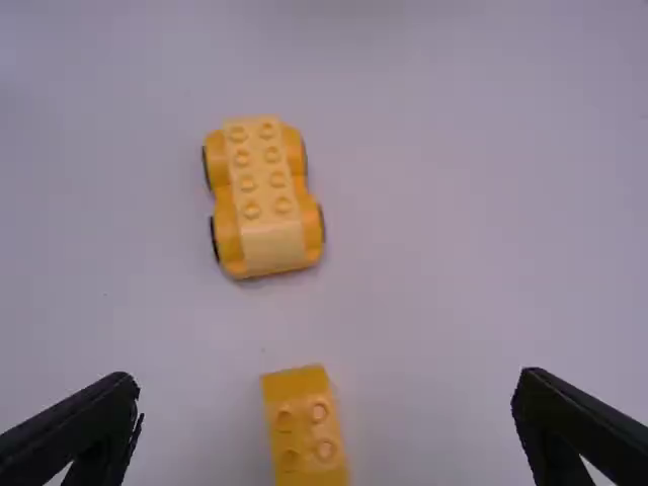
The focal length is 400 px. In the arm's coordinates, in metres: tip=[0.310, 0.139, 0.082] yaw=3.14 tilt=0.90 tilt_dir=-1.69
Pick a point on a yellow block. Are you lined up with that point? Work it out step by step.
Yellow block: pixel (305, 430)
Where the gripper would land if lowered vertically: (300, 413)
Offset right in the image: about 0.002 m
Offset up in the image: about -0.007 m
Image right, in the arm's axes = (cos(yaw), sin(yaw)) = (cos(3.14), sin(3.14)) = (-1.000, 0.002)
Image up, in the arm's axes = (-sin(yaw), cos(yaw)) = (-0.002, -1.000)
Move = offset right * image right + offset up * image up = 0.002 * (-1.000, 0.002) + (-0.007) * (-0.002, -1.000) = (-0.002, 0.007) m
Goal = tip + move = (0.310, 0.139) + (-0.002, 0.007) = (0.308, 0.146) m
Distance to move = sqrt((-0.002)^2 + 0.007^2) = 0.007 m
Lined up (within 0.02 m)? 0.007 < 0.02, so yes
